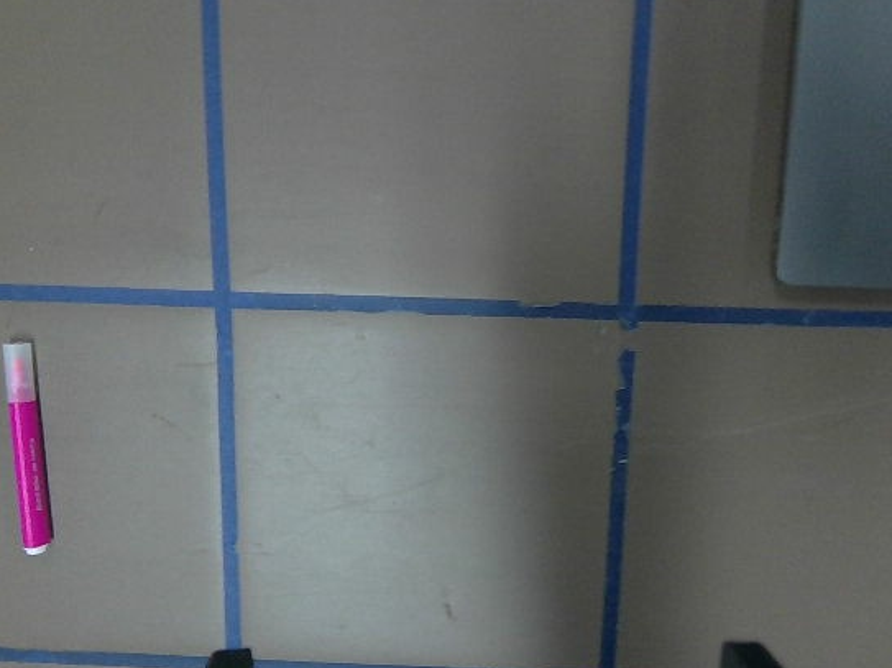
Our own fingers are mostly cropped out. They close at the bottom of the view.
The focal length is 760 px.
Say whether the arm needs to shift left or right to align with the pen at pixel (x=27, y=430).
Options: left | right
left
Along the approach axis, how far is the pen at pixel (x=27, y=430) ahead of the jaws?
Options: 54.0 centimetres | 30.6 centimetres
30.6 centimetres
